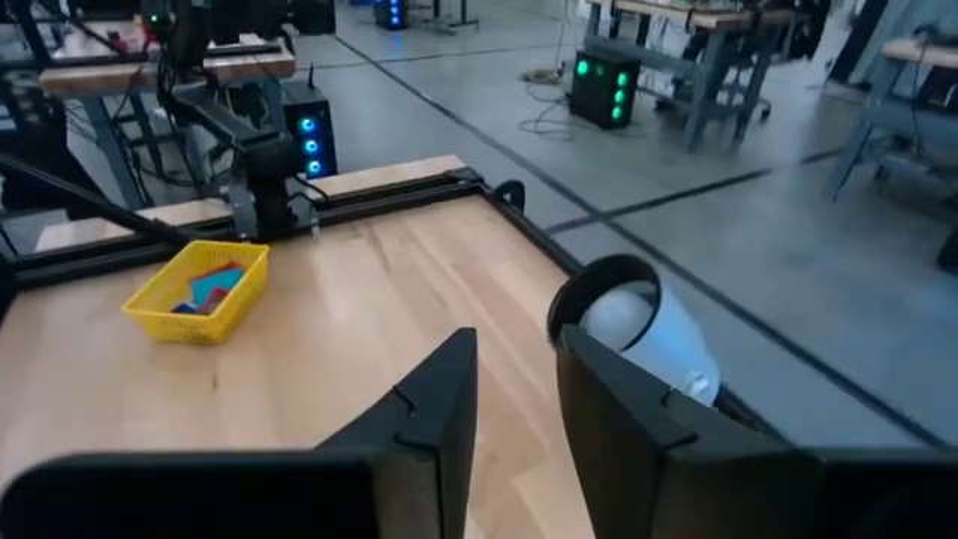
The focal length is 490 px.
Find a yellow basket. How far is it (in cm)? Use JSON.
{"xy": [204, 255], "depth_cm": 66.5}
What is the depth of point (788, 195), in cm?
283.6
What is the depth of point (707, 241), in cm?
241.3
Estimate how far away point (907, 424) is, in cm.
153.9
